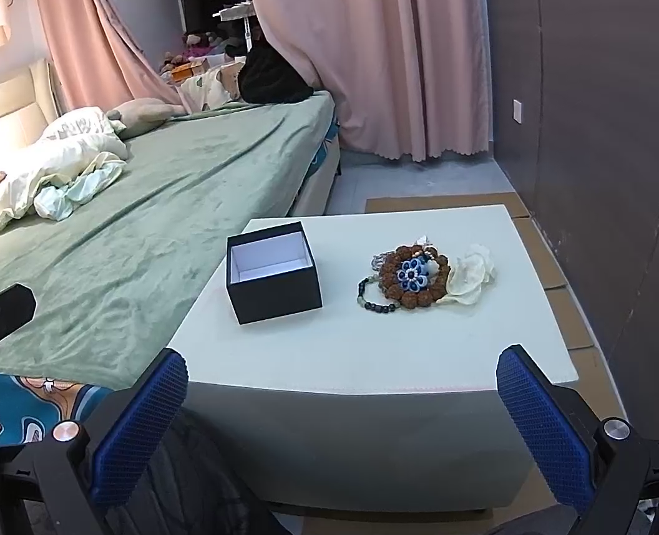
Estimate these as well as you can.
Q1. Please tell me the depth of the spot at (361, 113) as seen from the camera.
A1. 185.4cm, roughly.

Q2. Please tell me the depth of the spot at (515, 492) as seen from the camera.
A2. 43.4cm, roughly.

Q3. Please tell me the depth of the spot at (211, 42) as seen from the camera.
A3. 243.7cm, roughly.

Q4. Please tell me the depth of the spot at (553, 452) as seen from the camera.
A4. 7.3cm, roughly.

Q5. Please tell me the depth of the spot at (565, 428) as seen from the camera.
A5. 7.0cm, roughly.

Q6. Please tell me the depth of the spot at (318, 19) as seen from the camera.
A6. 155.5cm, roughly.

